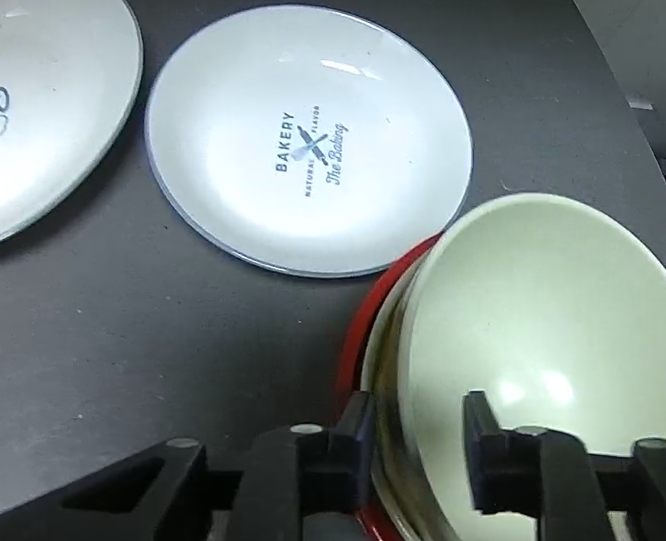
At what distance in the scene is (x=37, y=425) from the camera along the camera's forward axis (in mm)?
219

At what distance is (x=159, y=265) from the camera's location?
0.261 meters

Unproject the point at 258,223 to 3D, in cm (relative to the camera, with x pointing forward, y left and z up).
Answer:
(27.0, 3.6, 2.2)

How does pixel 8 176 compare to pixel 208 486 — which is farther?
pixel 8 176

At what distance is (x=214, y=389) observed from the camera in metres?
0.244

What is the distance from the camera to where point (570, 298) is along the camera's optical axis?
0.207 meters

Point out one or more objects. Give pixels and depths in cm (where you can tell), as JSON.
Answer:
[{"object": "pale green bowl", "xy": [550, 324], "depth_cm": 20.8}, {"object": "red bowl", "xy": [356, 347]}]

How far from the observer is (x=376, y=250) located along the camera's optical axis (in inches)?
10.46

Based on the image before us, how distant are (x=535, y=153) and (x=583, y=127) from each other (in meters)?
0.058

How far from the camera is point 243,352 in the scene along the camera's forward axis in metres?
0.254

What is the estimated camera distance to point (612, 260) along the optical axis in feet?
0.647

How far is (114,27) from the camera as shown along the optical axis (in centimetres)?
26.8

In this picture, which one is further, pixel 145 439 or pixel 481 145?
pixel 481 145

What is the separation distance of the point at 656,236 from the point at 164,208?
12.23 inches

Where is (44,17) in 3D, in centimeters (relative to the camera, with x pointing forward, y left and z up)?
(27.6, 17.4, 14.2)

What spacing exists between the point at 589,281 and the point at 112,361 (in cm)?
20.4

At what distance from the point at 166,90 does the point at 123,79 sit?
0.076ft

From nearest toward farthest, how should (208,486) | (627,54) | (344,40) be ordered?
(208,486) → (344,40) → (627,54)
